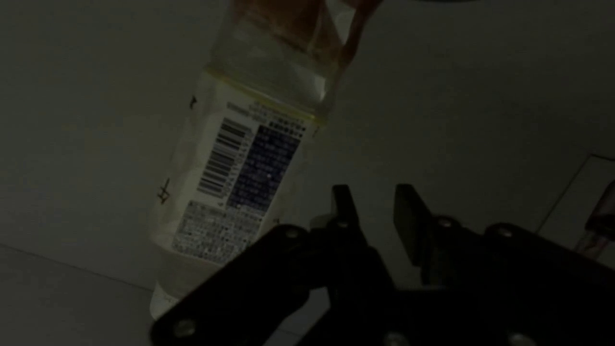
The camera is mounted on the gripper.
distance from camera to the bottle at pixel (240, 154):
15.3 cm
the point at (378, 170) distance from lens:
38.3 cm
the point at (463, 39) depth from viewpoint:
28.4 cm
nearer of the point at (371, 149) and the point at (264, 118):
The point at (264, 118)
the point at (72, 175) z distance from camera:
33.0 cm
